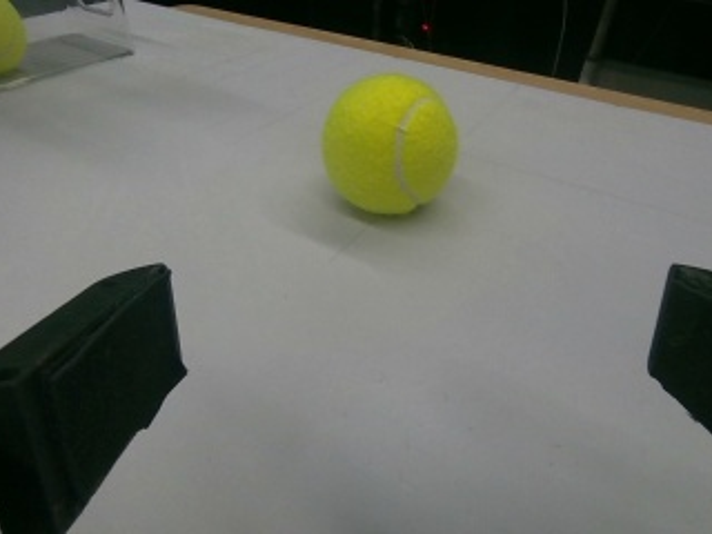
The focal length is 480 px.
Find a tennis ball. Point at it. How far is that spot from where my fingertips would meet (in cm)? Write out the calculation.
Where the fingertips would meet: at (410, 304), depth: about 11.2 cm
Tennis ball: at (388, 139), depth: about 20.7 cm
Forward = object depth - fingertip depth = 20.7 - 11.2 = 9.5 cm
Right of the fingertips: about -0.2 cm
Down from the fingertips: about -6.4 cm
Straight-line distance = sqrt(forward^2 + right^2 + down^2) = sqrt(9.5^2 + (-0.2)^2 + (-6.4)^2) = 11.5 cm
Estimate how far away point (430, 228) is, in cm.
24.3
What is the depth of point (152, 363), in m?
0.080
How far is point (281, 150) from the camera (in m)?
0.301
